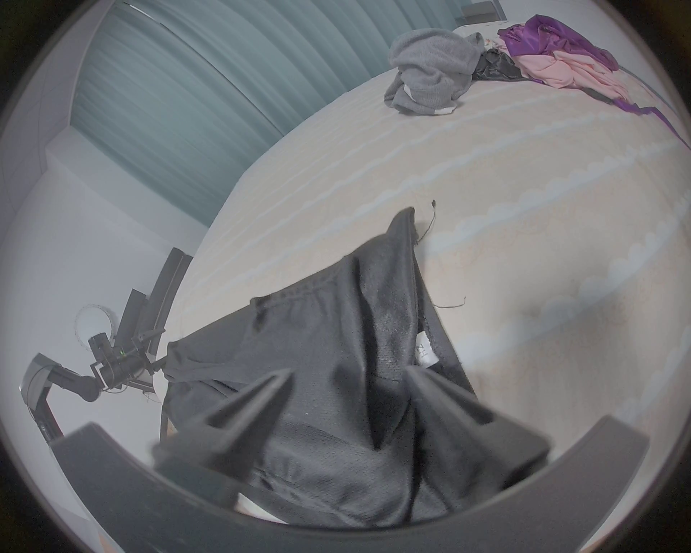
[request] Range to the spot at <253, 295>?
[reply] 9.4 in
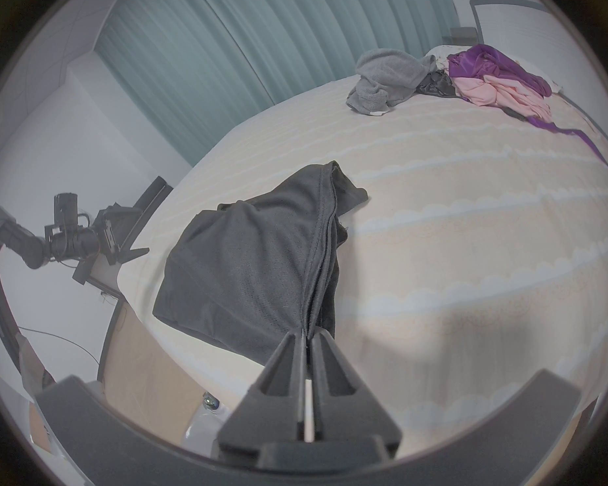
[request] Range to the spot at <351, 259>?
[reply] 5.7 in
